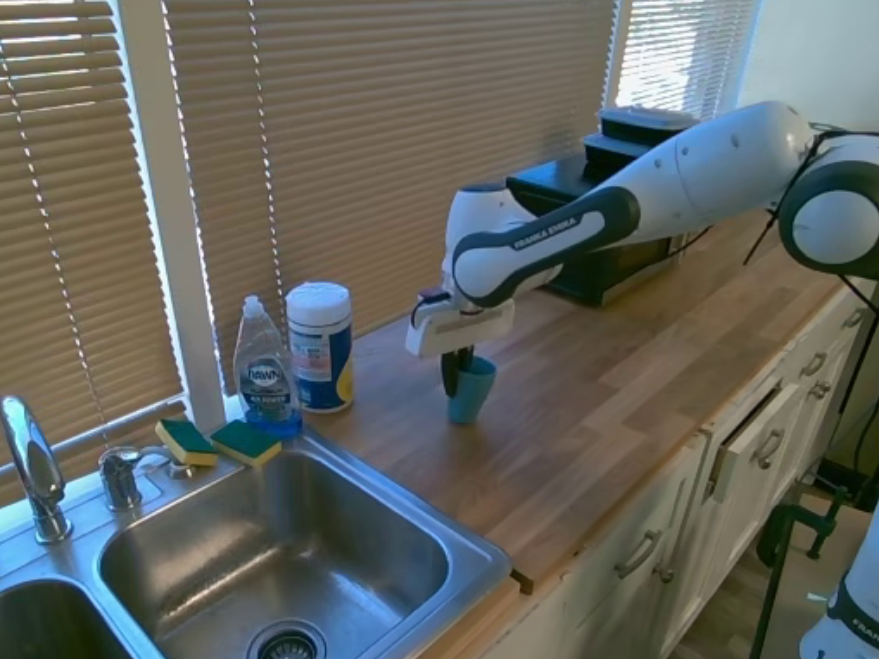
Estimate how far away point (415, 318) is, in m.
1.031
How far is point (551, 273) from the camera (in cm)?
95.9
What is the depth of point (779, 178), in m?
0.706
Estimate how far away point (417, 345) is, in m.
1.044
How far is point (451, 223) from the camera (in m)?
1.006
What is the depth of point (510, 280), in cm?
87.4
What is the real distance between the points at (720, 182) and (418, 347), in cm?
46.3
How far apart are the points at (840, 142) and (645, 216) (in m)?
0.192
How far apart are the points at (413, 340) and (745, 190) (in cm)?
48.2
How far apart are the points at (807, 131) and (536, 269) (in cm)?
30.4
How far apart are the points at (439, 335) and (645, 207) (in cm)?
37.1
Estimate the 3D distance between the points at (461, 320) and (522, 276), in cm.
21.8
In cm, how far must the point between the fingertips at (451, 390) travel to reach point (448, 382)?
2.4
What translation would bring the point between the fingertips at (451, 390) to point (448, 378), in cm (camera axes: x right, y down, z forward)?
-0.8, -2.1, -2.2
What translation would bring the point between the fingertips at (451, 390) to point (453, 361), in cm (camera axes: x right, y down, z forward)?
-0.3, -4.9, -5.0
